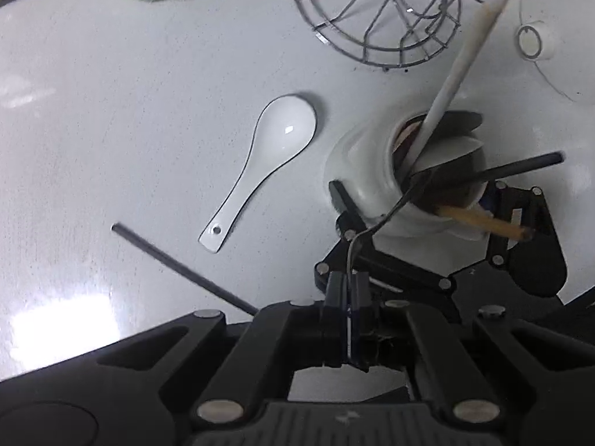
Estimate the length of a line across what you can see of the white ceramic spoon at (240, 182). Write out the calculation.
Real span: about 14.1 cm
Edge pixels: (199, 235), (307, 100)
Span in pixels = sqrt((307 - 199)^2 + (235 - 100)^2) = 173 px
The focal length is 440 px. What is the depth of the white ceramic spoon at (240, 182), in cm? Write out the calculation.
Depth = focal length * real span / span in pixels = 440 * 14.1 / 173 = 35.9 cm
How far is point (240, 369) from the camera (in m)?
0.07
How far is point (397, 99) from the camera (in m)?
0.39
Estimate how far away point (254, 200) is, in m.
0.35
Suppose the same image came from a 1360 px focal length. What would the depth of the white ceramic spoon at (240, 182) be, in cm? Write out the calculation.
Depth = focal length * real span / span in pixels = 1360 * 14.1 / 173 = 110.8 cm
